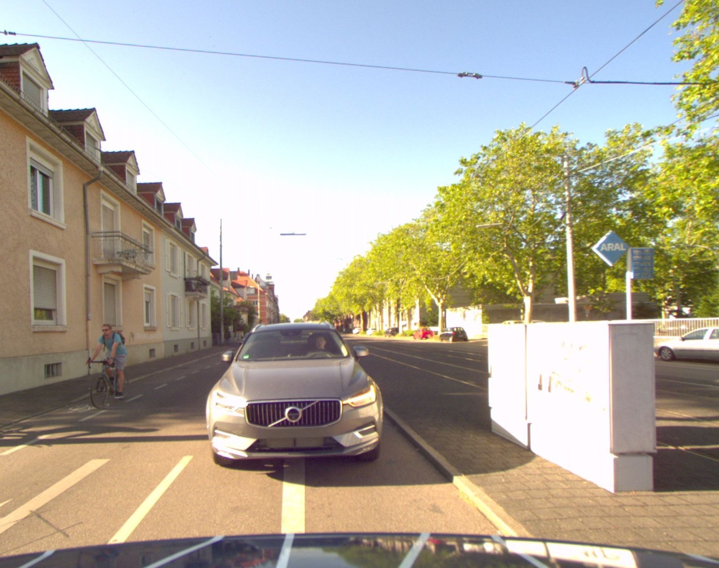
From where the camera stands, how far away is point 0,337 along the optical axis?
8.38 metres

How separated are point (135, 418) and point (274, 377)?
14.6 ft

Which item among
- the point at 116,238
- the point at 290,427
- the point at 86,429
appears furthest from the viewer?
the point at 116,238

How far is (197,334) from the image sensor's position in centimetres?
2779

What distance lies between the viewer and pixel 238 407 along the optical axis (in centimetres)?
371

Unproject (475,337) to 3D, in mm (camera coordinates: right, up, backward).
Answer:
(11894, -6048, -45820)

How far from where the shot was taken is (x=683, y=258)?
46719mm

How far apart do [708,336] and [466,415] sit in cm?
1489

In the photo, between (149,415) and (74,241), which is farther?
(74,241)

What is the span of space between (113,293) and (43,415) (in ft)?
29.0

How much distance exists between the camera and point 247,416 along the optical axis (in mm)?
3554

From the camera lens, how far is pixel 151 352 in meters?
18.8

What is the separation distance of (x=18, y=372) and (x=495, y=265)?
29.9 metres

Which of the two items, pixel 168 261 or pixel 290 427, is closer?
pixel 290 427

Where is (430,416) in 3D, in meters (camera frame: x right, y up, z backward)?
(1.16, -2.30, -7.02)

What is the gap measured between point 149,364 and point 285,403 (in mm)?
16640

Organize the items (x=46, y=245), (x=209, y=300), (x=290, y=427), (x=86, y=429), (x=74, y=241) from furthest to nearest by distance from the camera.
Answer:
(x=209, y=300) → (x=74, y=241) → (x=46, y=245) → (x=86, y=429) → (x=290, y=427)

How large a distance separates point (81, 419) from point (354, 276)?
237 feet

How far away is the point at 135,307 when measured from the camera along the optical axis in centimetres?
1670

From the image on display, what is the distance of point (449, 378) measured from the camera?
11889 millimetres

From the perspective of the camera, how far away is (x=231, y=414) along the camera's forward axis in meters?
3.61

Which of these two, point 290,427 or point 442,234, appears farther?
point 442,234

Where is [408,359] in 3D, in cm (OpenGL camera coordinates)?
(201, -345, -1829)
